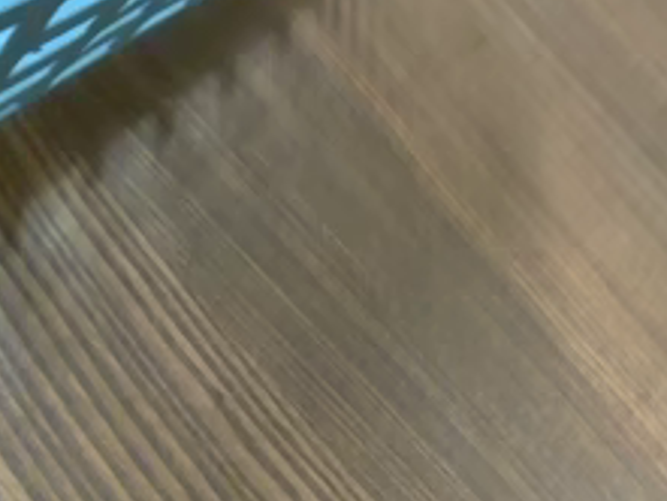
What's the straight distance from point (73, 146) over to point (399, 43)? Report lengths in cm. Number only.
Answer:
16.9
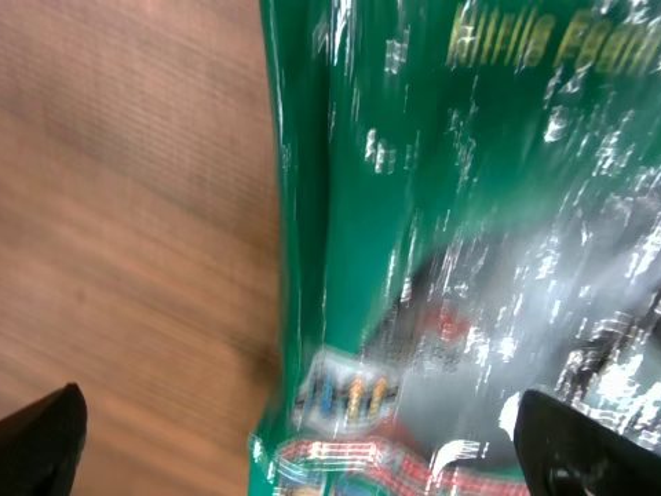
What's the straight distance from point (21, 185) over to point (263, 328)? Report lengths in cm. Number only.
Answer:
7.8
